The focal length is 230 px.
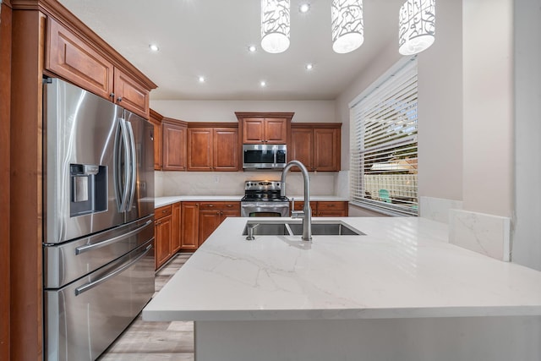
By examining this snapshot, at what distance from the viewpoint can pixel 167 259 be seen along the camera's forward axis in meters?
3.16

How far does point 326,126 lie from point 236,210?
6.86ft

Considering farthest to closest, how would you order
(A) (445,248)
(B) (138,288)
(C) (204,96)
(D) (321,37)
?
(C) (204,96)
(D) (321,37)
(B) (138,288)
(A) (445,248)

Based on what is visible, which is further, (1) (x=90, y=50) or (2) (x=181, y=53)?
(2) (x=181, y=53)

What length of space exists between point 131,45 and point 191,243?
268 cm

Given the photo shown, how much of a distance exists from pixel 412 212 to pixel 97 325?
262 centimetres

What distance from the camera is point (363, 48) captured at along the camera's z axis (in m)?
2.55

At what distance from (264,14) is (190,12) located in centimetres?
130

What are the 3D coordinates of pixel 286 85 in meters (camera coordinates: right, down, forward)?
(0.24, -1.48, 3.59)

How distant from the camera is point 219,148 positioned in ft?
13.0

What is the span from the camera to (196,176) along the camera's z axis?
4.25 meters

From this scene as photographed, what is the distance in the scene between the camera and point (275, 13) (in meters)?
1.08

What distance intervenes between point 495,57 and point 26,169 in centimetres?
217

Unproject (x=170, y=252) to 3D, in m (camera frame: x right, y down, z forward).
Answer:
(-1.39, 1.00, 3.19)

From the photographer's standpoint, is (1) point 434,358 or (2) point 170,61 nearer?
(1) point 434,358

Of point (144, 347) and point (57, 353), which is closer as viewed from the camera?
point (57, 353)

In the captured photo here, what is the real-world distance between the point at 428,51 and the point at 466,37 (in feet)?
3.62

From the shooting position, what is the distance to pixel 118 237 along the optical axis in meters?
1.65

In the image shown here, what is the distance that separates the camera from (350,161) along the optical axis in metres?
3.68

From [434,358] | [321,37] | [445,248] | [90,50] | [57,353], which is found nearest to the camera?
[434,358]

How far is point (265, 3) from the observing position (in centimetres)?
111

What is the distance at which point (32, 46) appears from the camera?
3.92 feet

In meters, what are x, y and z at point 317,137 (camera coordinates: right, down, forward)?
(0.81, -0.75, 3.99)
